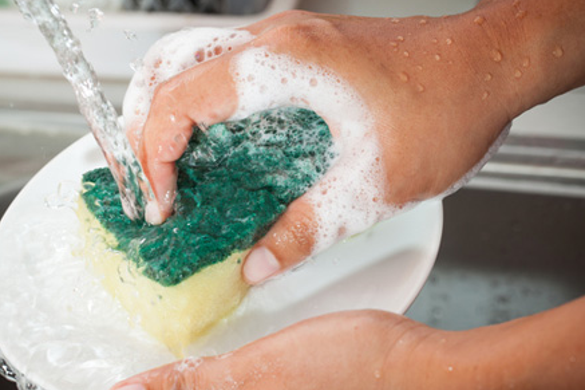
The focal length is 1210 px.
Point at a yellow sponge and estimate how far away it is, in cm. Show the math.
Position in the image: (202, 221)
Opposite edges: (119, 299), (315, 114)
Size in the image = sqrt((315 - 119)^2 + (299 - 114)^2) = 270 px
Real size: about 9.9 cm
Depth = focal length * real size / size in the image = 1210 * 9.9 / 270 = 44.4 cm
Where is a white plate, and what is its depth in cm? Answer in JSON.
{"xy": [99, 333], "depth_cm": 43.1}
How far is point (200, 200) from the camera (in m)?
0.452
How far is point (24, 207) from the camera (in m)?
0.469
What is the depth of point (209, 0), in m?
0.578
